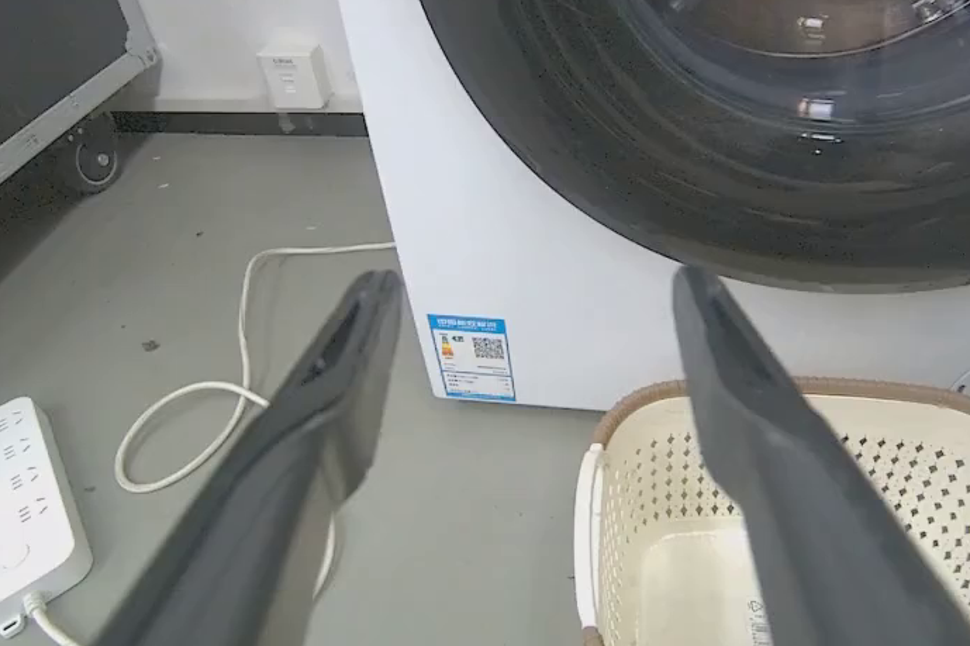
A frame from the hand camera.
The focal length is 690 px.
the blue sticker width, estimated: 7 cm
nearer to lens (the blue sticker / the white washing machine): the white washing machine
